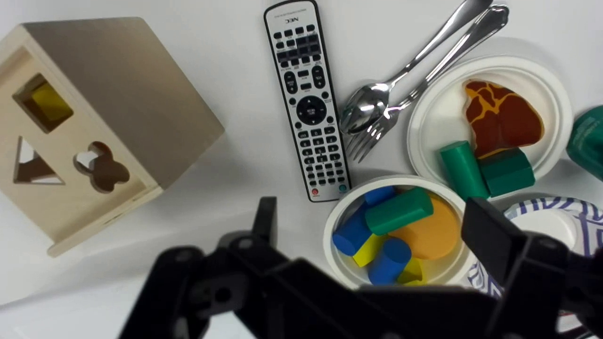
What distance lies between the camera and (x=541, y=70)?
30.9 centimetres

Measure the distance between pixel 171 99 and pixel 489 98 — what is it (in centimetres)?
29.9

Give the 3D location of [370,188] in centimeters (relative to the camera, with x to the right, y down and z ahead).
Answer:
(6.4, 1.7, 33.4)

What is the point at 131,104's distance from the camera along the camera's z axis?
0.273m

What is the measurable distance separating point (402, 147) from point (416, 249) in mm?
108

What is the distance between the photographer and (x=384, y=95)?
1.132 feet

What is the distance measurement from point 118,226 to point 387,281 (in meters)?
0.354

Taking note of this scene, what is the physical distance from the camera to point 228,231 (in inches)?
17.50

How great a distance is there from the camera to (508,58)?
309 millimetres

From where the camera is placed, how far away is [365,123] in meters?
0.350

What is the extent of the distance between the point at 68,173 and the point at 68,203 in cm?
2.9

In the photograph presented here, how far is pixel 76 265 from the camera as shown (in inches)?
19.45

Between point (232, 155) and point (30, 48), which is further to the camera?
point (232, 155)

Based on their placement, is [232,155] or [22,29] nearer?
[22,29]

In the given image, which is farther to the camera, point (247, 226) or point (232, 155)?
point (247, 226)

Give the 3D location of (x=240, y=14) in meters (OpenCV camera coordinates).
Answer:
(-0.062, -0.151, 0.334)

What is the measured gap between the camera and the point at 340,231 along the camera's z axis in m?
0.356
